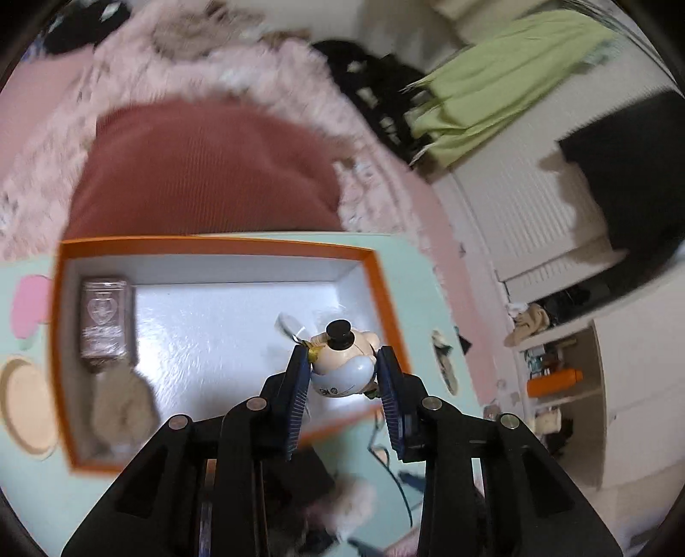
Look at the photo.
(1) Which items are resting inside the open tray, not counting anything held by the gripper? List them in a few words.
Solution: A small dark patterned packet, a fuzzy brownish lump
(2) camera to the open orange box at 213,247 distance pls
Give it in cm.
Solution: roughly 14.4 cm
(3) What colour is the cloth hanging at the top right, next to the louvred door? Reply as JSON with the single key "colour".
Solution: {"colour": "light green"}
(4) How far from the camera would you say the surface at 269,414 is (cm)?
Solution: roughly 7.1 cm
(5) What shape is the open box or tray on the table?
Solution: It is rectangular.
(6) How far is the small pale figurine at 342,369 from me, looking through this camera (cm)?
Solution: roughly 10.7 cm
